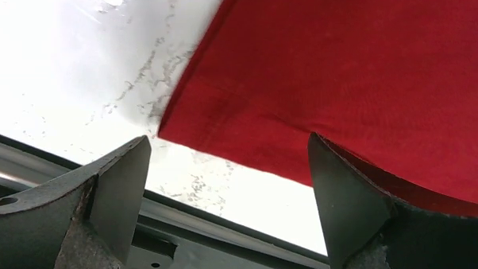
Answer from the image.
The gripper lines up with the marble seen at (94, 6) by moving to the left.
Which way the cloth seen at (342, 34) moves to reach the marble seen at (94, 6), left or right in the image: left.
